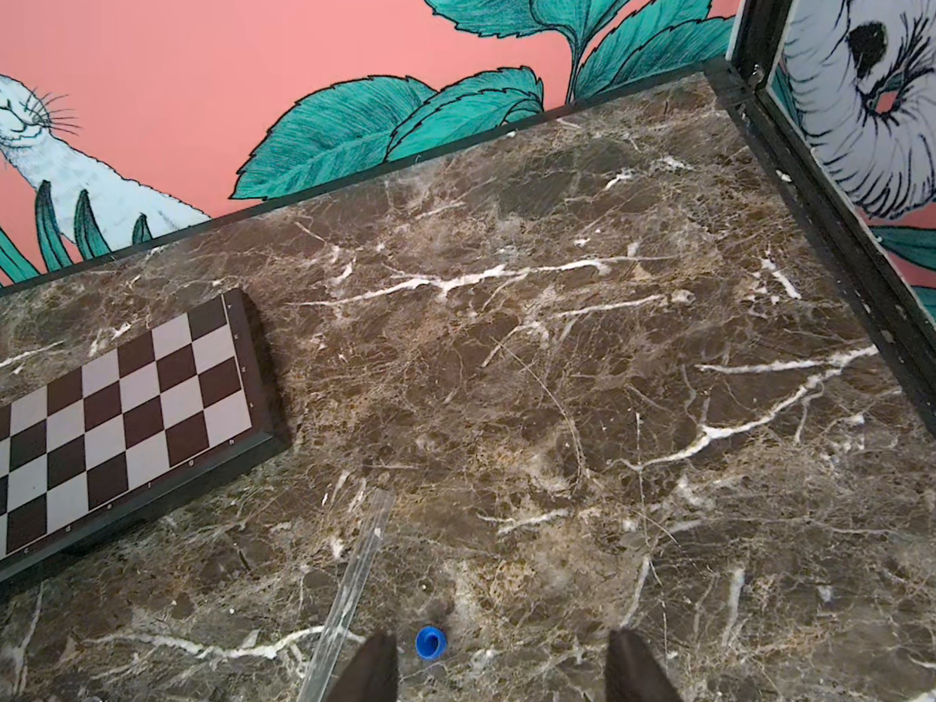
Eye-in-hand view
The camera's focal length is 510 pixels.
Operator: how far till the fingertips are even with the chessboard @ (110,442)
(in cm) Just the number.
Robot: 25.9
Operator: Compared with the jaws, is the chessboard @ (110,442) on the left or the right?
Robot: left
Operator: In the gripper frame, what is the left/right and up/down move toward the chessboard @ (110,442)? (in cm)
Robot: 29.6 to the left, 13.2 down
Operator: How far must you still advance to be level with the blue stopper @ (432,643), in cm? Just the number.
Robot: 14.3
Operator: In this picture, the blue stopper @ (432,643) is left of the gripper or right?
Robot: left
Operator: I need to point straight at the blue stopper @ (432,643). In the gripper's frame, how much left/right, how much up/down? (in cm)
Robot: 3.8 to the left, 18.9 down
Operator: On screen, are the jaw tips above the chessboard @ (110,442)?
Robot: no
